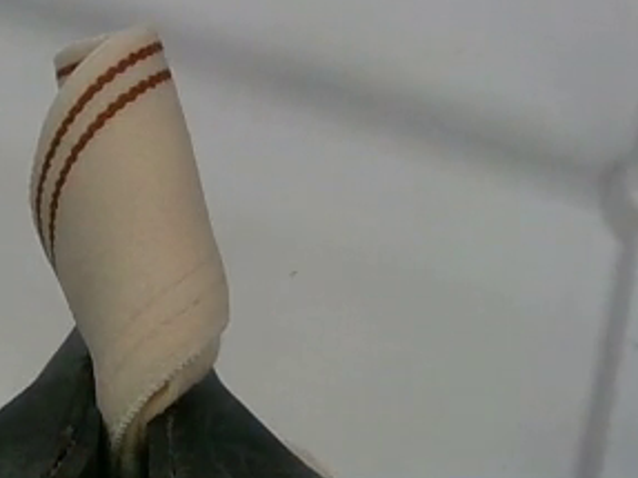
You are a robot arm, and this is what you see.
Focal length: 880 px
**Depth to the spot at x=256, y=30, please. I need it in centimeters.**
52.0

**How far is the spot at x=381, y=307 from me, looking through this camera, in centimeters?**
45.0

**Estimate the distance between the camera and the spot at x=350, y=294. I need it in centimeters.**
45.2

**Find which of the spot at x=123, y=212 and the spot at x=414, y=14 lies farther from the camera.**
spot at x=414, y=14

